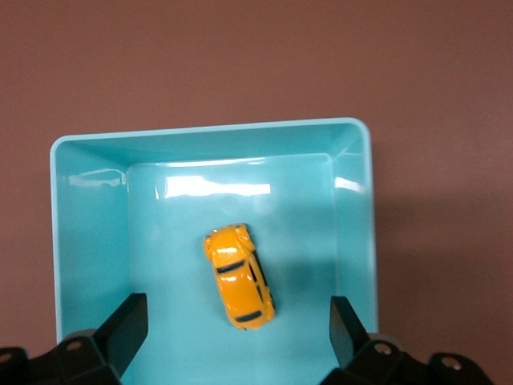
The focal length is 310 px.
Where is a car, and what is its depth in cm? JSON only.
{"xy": [237, 275], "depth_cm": 28.8}
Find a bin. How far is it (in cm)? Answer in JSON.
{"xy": [55, 241], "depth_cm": 24.2}
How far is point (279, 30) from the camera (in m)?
0.327
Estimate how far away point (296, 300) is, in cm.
32.2
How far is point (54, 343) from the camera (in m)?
0.341
